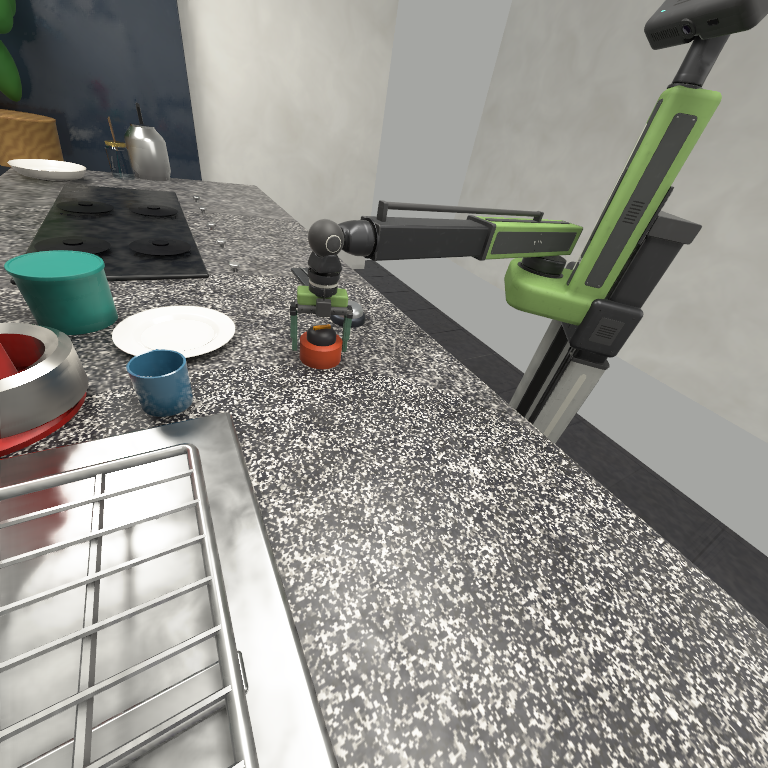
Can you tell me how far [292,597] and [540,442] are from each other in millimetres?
578

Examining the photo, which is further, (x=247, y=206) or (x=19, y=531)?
(x=247, y=206)

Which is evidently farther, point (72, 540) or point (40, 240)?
point (40, 240)

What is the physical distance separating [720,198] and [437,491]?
3515 mm

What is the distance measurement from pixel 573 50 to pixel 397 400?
4382 mm

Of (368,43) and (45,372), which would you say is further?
(368,43)

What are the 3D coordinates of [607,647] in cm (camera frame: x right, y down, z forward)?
(29.5, 34.8, 44.5)

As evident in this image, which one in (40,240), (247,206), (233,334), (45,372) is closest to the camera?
(45,372)

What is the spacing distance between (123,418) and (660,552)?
97.0 cm

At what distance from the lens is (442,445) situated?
27.15 inches

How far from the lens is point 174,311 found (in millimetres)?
895

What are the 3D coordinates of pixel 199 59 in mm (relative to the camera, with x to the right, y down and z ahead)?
(-1354, -2381, 2475)

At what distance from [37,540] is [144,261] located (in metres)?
0.983

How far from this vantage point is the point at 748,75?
2325 mm

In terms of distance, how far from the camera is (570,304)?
3.402 ft

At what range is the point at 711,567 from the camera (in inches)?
64.54

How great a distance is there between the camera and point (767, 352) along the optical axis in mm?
2492

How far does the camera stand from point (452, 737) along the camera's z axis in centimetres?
35.4

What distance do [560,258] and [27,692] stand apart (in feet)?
4.806

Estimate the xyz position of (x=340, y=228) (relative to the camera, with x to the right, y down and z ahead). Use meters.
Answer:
(-0.088, -0.316, 0.686)

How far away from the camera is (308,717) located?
33.8 centimetres

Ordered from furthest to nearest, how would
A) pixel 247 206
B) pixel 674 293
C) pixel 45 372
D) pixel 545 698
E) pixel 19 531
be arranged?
1. pixel 674 293
2. pixel 247 206
3. pixel 45 372
4. pixel 19 531
5. pixel 545 698

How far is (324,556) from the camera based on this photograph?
1.569ft
